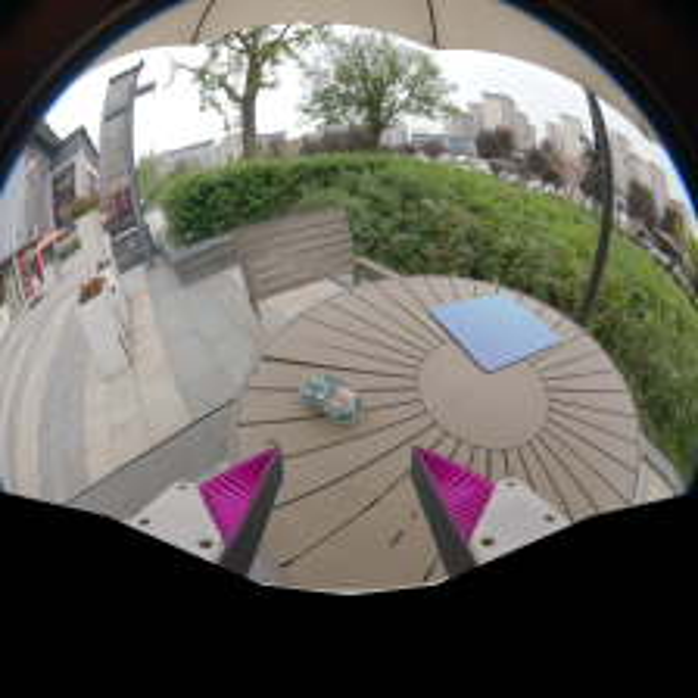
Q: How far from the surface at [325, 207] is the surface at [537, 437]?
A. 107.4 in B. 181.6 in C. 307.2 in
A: A
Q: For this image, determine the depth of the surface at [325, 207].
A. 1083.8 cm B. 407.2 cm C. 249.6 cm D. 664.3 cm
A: C
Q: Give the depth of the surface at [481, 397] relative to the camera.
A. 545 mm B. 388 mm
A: B
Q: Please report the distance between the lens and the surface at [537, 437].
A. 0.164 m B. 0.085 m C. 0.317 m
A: C
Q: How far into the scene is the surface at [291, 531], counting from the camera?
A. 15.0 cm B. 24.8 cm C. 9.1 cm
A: B
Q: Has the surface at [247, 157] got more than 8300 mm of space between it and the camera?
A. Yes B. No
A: B
